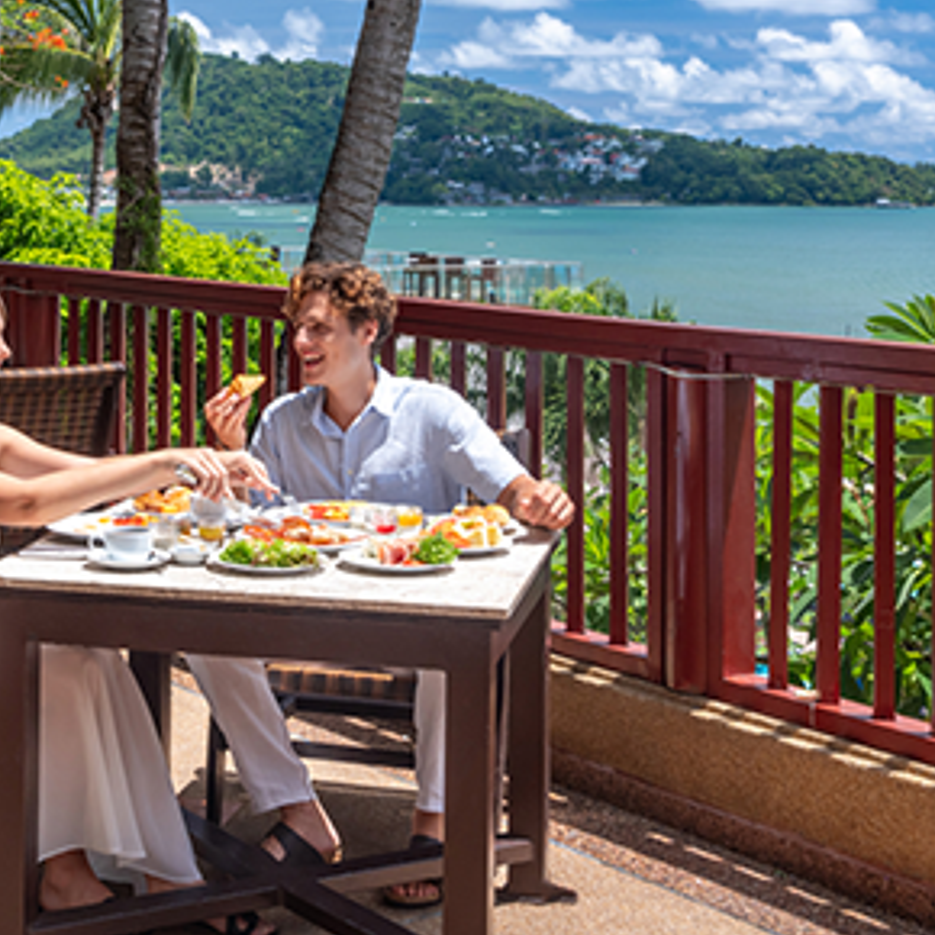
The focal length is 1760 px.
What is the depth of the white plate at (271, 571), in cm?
308.6
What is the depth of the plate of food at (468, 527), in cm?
336.1
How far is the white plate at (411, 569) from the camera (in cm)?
310.4
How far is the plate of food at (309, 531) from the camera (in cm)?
331.1
